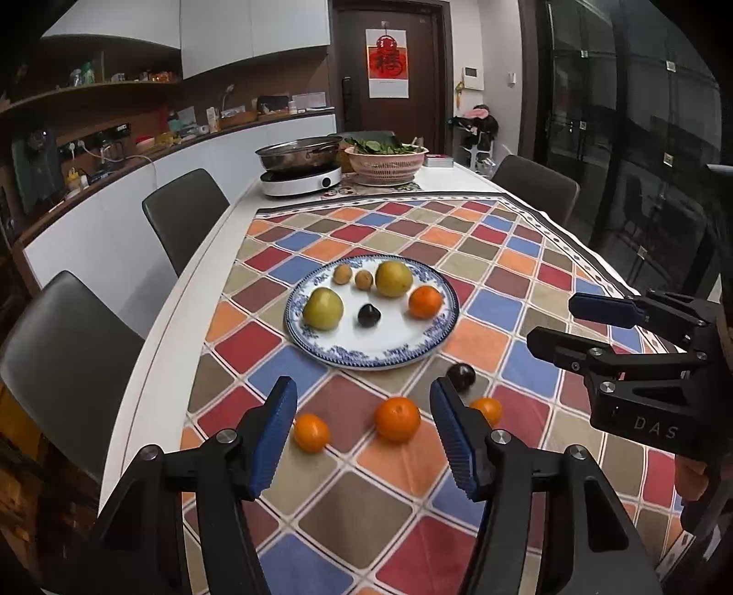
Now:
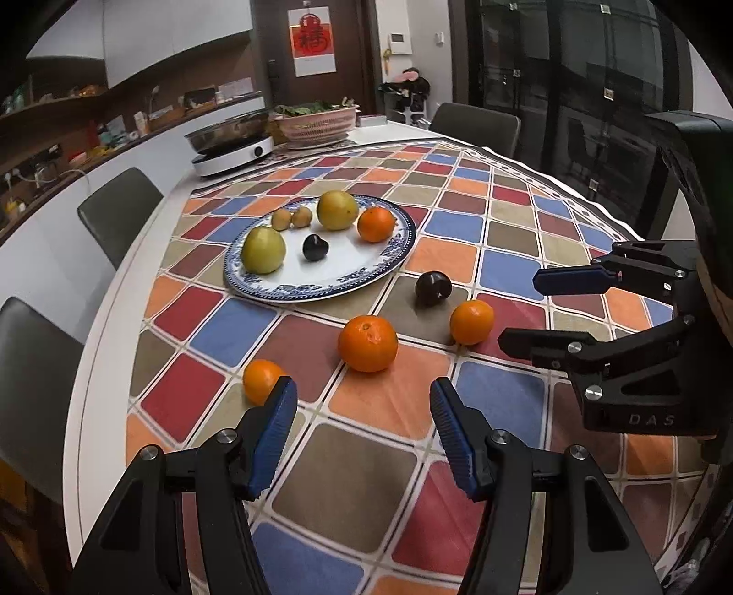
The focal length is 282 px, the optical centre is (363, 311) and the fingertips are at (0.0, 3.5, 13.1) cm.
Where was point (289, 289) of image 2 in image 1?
[341, 352]
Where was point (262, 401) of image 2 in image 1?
[308, 449]
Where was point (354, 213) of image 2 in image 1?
[408, 286]
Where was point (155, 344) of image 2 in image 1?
[215, 370]
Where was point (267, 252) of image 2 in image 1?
[326, 315]
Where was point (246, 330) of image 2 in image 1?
[299, 380]
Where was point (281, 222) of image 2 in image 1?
[342, 276]
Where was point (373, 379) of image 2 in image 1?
[396, 447]
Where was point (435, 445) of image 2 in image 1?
[428, 503]
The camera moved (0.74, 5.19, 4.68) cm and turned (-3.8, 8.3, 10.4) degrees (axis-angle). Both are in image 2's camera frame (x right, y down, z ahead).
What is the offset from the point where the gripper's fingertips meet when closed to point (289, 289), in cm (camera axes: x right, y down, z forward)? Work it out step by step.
In image 1: (341, 352)
Lens distortion: small
Corrected for the turn = (341, 352) rotated by (3.8, -8.3, -10.4) degrees = (306, 341)
Shift in y = 341 - 289 = 52 px
Pixels from centre = 341 - 311 = 30 px
Depth = (focal length * move down - pixels from centre * move ahead) / shift = (282 * 5.19 - 30 * 4.68) / 52 = (1463.58 - 140.4) / 52 = 1323.18 / 52 = 25.4 cm
Right of the camera = (x - centre x) * depth / focal length = (289 - 363) * 25.4 / 282 = -6.7 cm
Down from the camera = (y - centre y) * depth / focal length = (289 - 311) * 25.4 / 282 = -2.0 cm
Offset = (right, down, depth) - fingertips = (-6.7, -2.0, 25.4) - (0.0, 3.5, 13.1) = (-6.7, -5.5, 12.3) cm
Between the fingers? no
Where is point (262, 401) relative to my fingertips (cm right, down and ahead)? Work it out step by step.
In image 1: (308, 449)
Lens distortion: too large to triangulate
Depth ≈ 16.5 cm
Right of the camera ≈ -6.4 cm
Down from the camera ≈ 5.8 cm
Offset = (right, down, depth) - fingertips = (-6.4, 5.8, 16.5) - (0.0, 3.5, 13.1) = (-6.4, 2.3, 3.4) cm
Between the fingers? no
